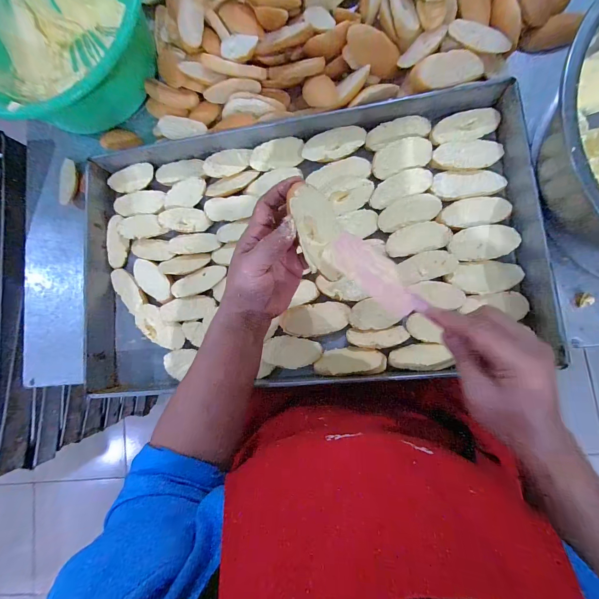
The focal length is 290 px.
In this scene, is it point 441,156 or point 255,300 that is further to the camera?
point 441,156

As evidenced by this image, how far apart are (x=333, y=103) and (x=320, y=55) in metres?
0.072

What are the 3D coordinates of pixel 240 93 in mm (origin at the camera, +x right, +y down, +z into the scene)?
(-90, -312, 435)

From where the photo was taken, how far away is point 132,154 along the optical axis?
44.3 centimetres

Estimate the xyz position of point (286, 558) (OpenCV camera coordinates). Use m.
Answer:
(-0.011, 0.217, 0.241)

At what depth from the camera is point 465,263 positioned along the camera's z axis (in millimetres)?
375

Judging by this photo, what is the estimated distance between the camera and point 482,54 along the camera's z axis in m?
0.393

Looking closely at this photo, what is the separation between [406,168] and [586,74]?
24.5 centimetres

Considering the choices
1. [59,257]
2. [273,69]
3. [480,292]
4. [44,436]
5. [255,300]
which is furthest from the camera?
[44,436]

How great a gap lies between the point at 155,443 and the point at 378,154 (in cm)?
44.5

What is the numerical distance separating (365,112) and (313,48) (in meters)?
0.118

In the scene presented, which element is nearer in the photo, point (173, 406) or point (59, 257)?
point (173, 406)

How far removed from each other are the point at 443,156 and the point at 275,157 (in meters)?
0.237

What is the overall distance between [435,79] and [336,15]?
0.565ft

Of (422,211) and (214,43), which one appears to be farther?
(214,43)

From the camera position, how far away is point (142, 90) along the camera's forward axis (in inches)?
18.04

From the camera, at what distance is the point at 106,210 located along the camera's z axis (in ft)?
1.533

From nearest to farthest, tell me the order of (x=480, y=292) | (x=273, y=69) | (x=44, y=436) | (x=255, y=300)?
1. (x=255, y=300)
2. (x=480, y=292)
3. (x=273, y=69)
4. (x=44, y=436)

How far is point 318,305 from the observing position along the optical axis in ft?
1.295

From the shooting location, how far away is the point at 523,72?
397mm

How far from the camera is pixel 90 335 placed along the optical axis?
0.416 m

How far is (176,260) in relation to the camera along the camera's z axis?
44.7cm

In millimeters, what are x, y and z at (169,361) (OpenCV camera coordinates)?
(-189, 90, 418)
